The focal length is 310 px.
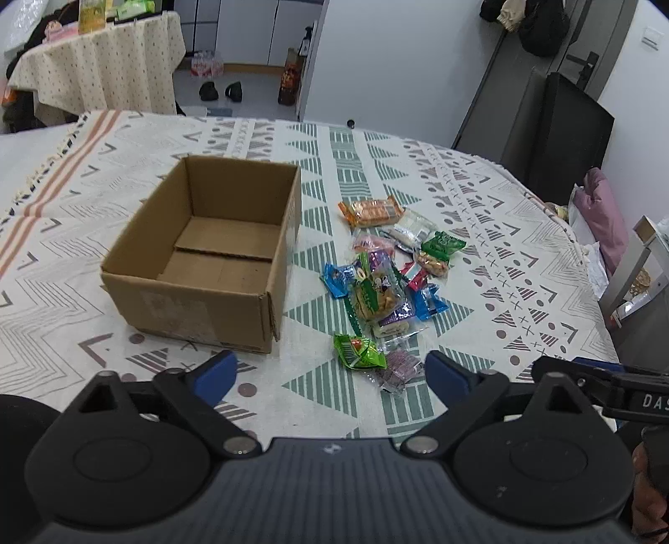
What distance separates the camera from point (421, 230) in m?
0.43

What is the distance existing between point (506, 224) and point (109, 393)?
0.66 meters

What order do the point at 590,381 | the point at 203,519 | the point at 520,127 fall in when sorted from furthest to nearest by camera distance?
the point at 520,127, the point at 590,381, the point at 203,519

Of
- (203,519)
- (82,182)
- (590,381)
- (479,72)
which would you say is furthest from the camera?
(479,72)

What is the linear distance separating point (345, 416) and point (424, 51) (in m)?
1.63

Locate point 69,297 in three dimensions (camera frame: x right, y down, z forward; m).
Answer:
(-0.308, 0.022, 0.269)

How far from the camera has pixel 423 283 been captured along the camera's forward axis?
36.9 cm

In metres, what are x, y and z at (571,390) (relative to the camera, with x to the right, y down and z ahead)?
(0.072, 0.034, 0.068)

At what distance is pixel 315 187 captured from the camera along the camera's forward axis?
1.654 ft

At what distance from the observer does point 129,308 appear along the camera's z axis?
0.23m

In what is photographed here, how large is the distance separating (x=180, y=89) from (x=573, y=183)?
2.37 metres

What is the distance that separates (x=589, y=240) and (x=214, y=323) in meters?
0.81

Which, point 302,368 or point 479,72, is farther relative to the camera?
point 479,72

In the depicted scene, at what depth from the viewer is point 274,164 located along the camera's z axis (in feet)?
1.11

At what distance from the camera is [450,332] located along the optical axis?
1.162ft

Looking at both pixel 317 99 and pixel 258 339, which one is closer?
pixel 258 339

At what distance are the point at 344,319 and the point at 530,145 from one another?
76.7cm

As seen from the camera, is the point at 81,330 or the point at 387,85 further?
the point at 387,85

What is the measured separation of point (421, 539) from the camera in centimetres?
3.4

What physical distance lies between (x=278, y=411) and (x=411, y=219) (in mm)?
326

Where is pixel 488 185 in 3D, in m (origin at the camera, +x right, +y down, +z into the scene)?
(0.361, -0.215, 0.627)

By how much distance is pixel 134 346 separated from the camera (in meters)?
0.26

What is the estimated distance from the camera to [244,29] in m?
1.84
